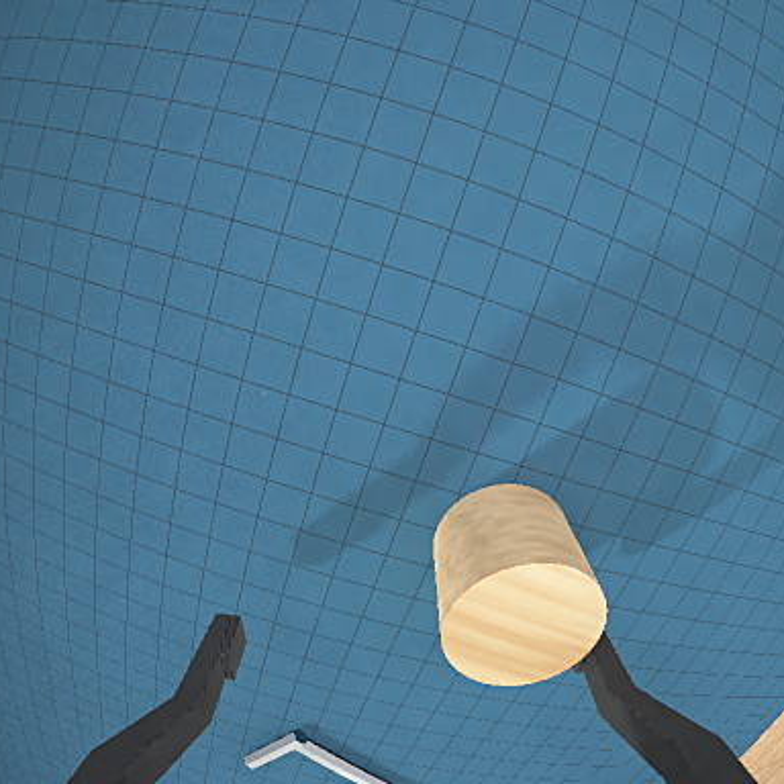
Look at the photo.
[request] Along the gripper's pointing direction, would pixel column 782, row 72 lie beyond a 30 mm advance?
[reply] no
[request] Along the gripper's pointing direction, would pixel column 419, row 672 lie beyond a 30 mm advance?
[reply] no
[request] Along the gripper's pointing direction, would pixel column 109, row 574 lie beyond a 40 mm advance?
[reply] no
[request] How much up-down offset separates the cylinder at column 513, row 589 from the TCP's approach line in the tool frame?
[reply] 27 mm up.
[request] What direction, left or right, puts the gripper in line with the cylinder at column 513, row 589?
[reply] Should be right.
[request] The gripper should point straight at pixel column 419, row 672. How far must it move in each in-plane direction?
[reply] The move is 5 mm right and 33 mm down.
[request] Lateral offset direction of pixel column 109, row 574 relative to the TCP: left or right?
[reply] Hmm, left.
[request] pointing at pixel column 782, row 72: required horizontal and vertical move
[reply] 97 mm right and 142 mm up.
